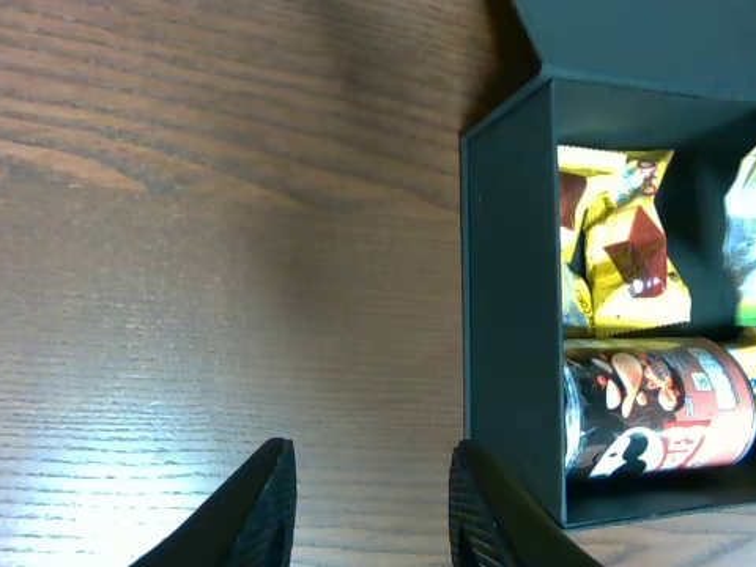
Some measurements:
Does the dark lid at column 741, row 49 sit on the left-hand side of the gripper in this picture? No.
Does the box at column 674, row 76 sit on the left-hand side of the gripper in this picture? No.
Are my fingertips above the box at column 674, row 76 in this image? No.
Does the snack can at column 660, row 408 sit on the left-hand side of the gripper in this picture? No.
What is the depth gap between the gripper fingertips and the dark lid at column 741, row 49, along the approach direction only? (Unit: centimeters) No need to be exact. 21
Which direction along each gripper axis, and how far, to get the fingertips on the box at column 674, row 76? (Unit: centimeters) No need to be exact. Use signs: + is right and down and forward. 13, -6, 17
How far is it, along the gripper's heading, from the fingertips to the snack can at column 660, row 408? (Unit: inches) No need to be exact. 4
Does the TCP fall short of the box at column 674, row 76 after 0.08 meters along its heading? Yes.
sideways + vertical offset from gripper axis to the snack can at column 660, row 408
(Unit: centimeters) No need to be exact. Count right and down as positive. 13, 7
